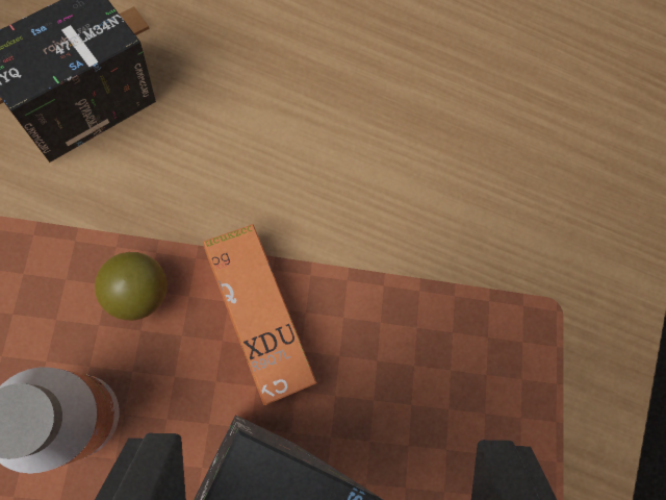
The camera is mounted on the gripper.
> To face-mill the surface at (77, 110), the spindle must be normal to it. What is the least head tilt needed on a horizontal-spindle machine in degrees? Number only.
0
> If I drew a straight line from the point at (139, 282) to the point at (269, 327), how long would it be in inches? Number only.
3.0
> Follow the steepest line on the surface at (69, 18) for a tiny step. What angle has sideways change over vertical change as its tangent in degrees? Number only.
90
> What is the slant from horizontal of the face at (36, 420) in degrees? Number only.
0
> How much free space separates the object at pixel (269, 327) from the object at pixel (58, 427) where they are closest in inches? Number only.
3.0
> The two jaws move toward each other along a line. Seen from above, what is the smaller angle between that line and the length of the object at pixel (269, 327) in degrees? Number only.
66
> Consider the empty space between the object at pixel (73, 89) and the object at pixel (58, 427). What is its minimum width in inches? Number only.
5.3
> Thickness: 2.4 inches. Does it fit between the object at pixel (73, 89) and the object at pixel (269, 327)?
Yes.
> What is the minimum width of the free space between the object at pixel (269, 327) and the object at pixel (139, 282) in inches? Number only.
1.1
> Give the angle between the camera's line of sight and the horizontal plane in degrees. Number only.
72
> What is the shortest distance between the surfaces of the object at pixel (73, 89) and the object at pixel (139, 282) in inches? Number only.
3.2
